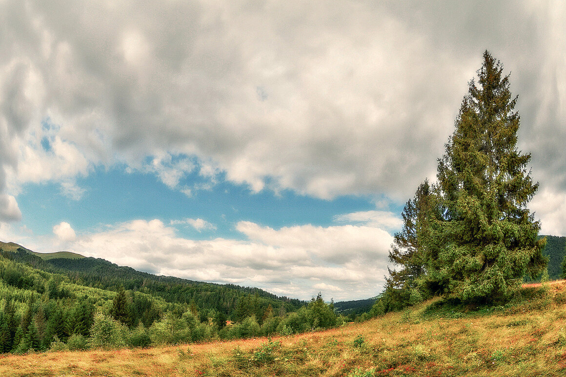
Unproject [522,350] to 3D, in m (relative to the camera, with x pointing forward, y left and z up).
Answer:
(8.21, -7.66, -5.20)

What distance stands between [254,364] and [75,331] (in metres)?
82.8

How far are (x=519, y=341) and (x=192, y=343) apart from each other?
17.4m

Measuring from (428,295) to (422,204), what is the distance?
11133 millimetres

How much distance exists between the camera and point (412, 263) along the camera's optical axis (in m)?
27.3

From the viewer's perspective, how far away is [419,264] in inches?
946

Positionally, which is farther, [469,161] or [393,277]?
[393,277]

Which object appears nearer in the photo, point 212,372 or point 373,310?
point 212,372

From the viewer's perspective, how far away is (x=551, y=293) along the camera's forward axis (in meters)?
15.3

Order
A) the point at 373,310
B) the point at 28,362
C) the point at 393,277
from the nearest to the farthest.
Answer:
the point at 28,362 → the point at 393,277 → the point at 373,310

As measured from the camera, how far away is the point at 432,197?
19.5 metres

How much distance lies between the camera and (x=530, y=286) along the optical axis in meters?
17.7

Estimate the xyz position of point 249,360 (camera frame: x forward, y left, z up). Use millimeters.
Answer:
(10071, 1287, -6669)

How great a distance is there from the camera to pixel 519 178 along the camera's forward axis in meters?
15.6

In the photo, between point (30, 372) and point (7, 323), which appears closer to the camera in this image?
point (30, 372)

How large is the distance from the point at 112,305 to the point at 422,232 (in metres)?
76.3

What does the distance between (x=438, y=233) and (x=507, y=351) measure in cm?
1021

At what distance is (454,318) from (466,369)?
9.50m

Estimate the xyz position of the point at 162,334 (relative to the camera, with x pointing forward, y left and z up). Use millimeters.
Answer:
(41934, 19317, -23587)

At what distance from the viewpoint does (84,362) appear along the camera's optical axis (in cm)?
1058

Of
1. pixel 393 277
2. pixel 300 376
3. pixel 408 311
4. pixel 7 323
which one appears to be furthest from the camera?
pixel 7 323

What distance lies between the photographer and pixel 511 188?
16.1 meters

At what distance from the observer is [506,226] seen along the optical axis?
15.0 m
